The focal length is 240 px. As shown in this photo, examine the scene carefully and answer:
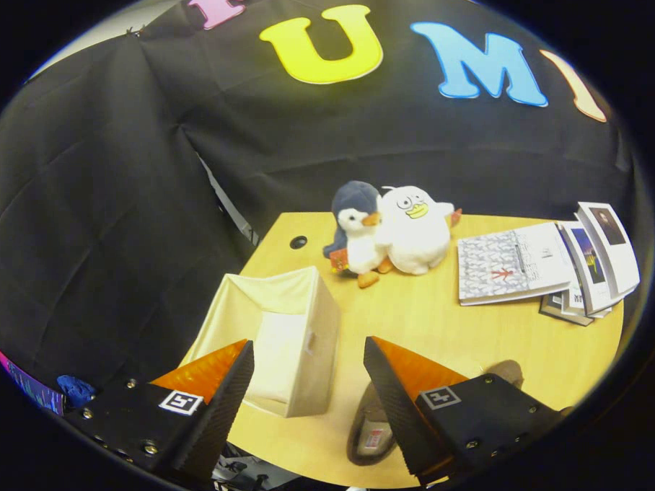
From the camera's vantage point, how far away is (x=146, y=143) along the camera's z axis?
23.00 inches

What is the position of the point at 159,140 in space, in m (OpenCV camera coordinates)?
(-0.606, -0.451, 0.624)

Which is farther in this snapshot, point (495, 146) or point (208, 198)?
point (208, 198)

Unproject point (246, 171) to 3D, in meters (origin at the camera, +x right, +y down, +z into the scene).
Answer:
(-0.291, -0.314, 0.790)

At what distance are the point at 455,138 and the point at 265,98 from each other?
0.537 meters

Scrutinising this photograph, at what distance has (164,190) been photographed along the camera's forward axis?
70.4 centimetres

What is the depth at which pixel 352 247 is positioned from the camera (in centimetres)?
46.3

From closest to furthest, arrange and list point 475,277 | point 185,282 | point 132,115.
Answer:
point 475,277 < point 132,115 < point 185,282

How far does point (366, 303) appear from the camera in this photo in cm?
47.1

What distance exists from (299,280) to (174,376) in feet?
0.976

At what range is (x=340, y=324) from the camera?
1.476ft

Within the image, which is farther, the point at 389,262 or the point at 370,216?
the point at 389,262

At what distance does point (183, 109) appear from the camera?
1.993ft

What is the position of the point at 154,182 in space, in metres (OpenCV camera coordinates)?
(-0.617, -0.267, 0.661)

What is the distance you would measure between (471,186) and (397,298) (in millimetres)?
424

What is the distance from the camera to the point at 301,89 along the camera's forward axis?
50.3 cm

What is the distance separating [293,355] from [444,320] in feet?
0.985

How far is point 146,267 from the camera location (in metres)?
0.684

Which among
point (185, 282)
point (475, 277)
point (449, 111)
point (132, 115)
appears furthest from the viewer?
point (185, 282)

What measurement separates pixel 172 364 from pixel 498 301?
1.206 metres

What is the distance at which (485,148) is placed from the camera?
464mm

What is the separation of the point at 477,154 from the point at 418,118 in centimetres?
18.8
